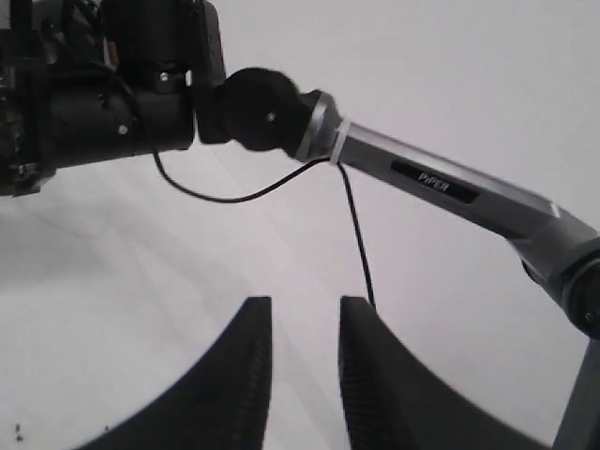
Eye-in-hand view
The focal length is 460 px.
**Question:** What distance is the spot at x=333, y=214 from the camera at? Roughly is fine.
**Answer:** Approximately 80 centimeters

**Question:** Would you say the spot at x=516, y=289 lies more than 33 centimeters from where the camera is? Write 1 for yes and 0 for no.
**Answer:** 1

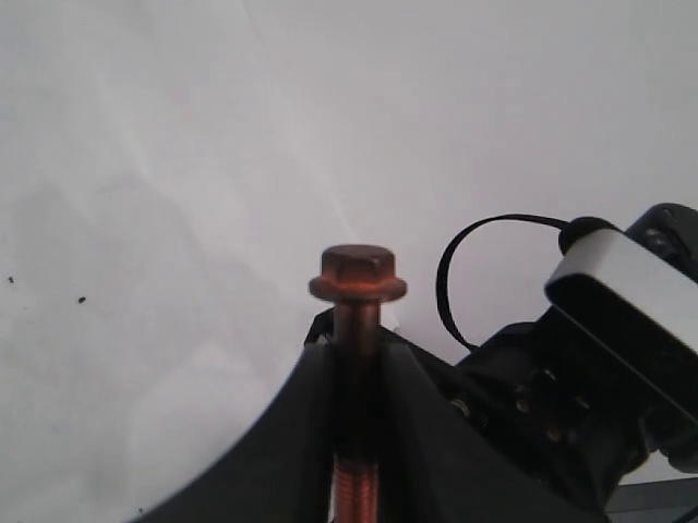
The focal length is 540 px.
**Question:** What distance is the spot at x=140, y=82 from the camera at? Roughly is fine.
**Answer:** Approximately 45 centimeters

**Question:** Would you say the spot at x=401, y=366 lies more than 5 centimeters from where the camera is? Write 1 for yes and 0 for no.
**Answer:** 1

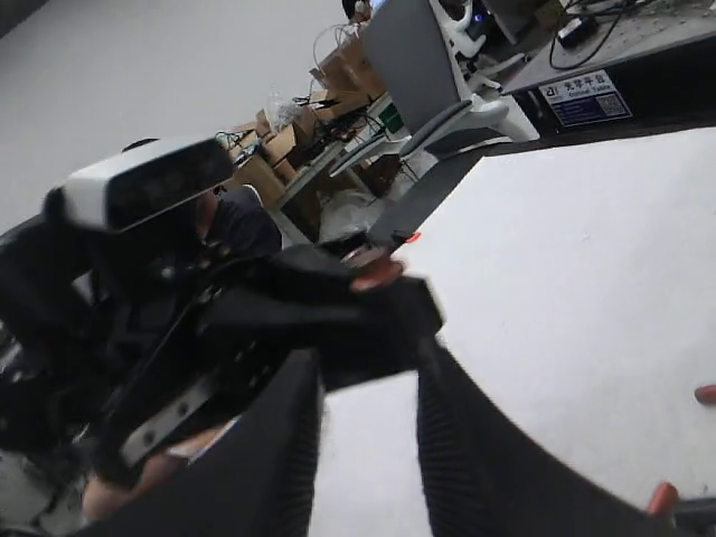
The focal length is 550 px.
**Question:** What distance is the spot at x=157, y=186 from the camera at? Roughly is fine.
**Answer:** Approximately 19 centimeters

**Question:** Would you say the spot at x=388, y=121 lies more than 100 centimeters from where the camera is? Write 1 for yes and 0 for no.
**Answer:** 1

